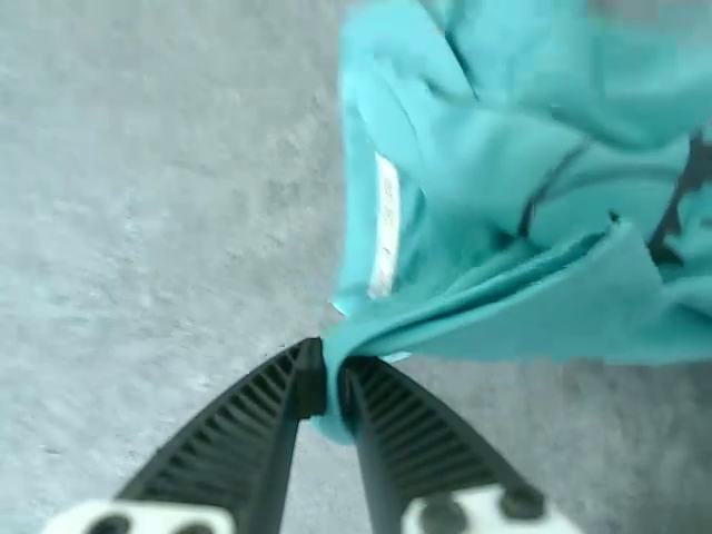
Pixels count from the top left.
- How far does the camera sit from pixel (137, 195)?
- 29.6 cm
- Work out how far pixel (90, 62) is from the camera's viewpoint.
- 30.6 cm
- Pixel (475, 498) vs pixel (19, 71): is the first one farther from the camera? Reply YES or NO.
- NO
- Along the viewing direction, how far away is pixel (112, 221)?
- 29.9 cm
